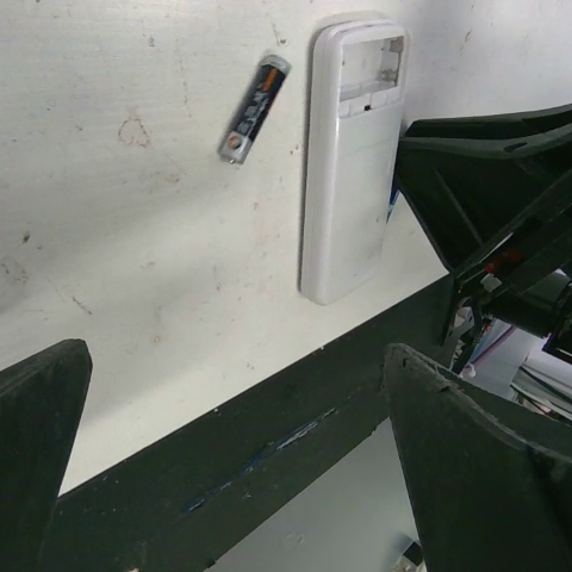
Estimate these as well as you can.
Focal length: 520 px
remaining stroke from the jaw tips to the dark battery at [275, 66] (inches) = 4
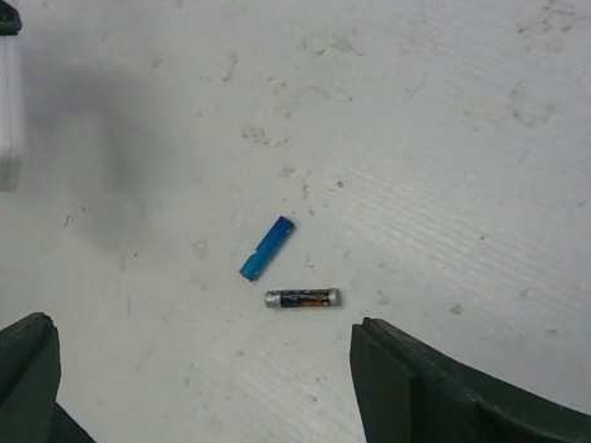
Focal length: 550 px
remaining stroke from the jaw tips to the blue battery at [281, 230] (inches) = 5
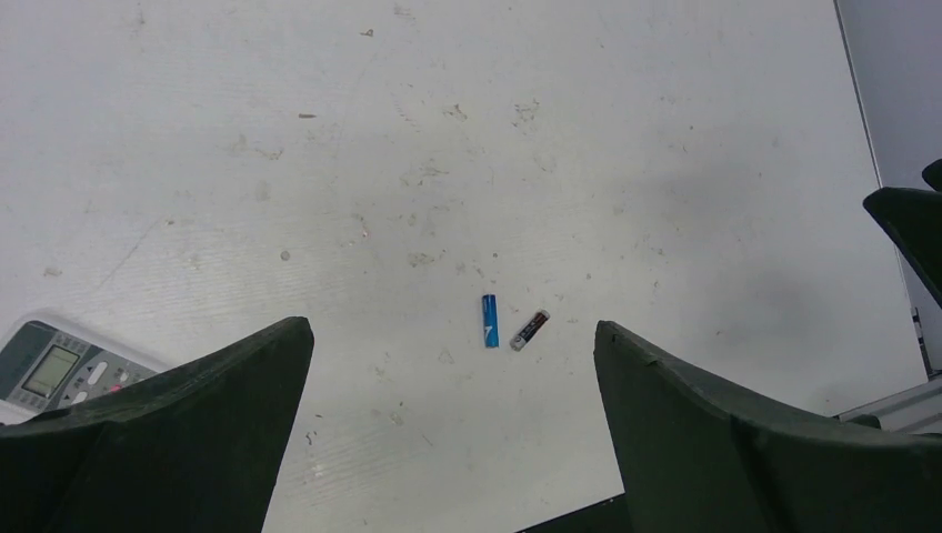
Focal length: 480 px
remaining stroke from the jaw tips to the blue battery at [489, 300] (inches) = 6
